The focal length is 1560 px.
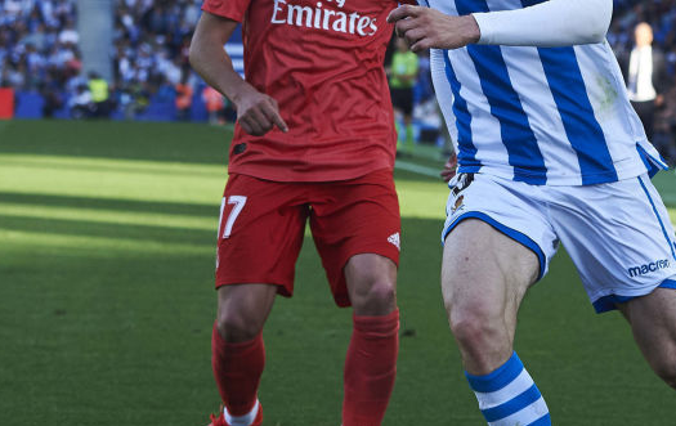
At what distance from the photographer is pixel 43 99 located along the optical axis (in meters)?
42.4

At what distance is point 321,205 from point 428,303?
509cm

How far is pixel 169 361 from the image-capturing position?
8.33m

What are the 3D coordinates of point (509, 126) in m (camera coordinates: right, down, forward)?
(0.52, -0.26, 4.68)

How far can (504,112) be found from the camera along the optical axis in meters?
4.69

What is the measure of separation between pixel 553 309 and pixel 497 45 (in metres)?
6.15

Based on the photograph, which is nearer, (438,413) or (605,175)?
(605,175)

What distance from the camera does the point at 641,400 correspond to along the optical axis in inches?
288

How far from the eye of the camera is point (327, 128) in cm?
558

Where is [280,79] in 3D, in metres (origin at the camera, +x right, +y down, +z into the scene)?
(-0.21, -0.48, 5.61)

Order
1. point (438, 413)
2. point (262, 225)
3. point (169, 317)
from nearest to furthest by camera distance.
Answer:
point (262, 225) < point (438, 413) < point (169, 317)

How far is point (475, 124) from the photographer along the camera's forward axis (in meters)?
4.77

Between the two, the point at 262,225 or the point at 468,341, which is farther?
the point at 262,225

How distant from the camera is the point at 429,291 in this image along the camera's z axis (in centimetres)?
1118

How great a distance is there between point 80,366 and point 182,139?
24.1 meters

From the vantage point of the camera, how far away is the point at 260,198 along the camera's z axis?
5535 millimetres

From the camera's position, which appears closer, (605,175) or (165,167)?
(605,175)

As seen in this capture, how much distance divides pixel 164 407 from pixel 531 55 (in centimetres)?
316

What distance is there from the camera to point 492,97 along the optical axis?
4.70 metres

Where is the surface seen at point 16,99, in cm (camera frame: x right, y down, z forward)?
(-851, -303, 4225)

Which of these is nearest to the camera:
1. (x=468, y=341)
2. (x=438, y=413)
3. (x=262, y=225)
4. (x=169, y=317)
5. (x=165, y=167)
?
(x=468, y=341)

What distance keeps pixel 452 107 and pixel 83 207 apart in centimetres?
1256

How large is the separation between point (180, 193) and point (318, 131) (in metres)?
13.8
